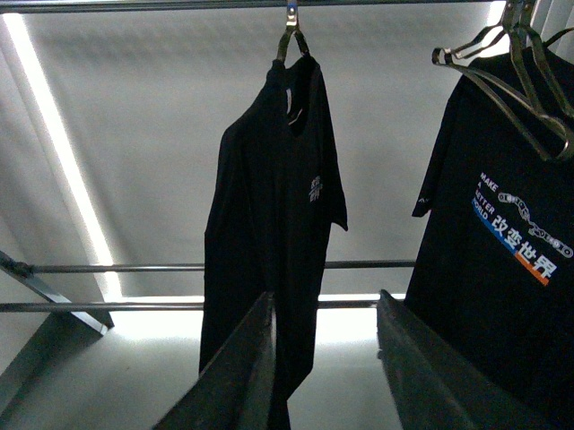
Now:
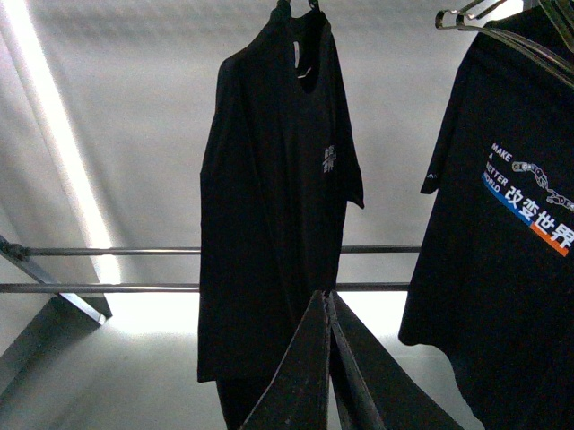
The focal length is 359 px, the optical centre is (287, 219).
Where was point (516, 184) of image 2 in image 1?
[501, 213]
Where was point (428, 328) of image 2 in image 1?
hidden
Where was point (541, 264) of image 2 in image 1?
[525, 291]
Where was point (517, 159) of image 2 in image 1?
[502, 190]
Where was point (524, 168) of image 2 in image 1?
[508, 200]
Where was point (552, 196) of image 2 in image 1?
[534, 229]
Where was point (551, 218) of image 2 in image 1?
[532, 249]
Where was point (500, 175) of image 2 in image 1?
[488, 203]
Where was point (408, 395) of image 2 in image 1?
on the gripper
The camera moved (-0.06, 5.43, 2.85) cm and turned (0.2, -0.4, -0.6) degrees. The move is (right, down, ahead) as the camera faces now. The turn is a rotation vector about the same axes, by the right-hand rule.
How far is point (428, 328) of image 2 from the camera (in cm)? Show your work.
Match in image 1: hidden, so can't triangulate
Depth by eye ≈ 88.2 cm
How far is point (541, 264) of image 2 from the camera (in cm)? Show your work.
Match in image 1: (525, 291)
Lens distortion: small
With the camera's turn undone = (525, 291) rotated by (-0.2, 0.4, 0.6) degrees = (528, 295)
Parallax in y = 295 - 264 = 31 px
Pixels from centre = 295 - 219 = 76 px
Depth = (focal length × move down - pixels from centre × move ahead) / parallax = (359 × 5.43 - 76 × 2.85) / 31 = (1949.37 - 216.6) / 31 = 1732.77 / 31 = 55.9 cm
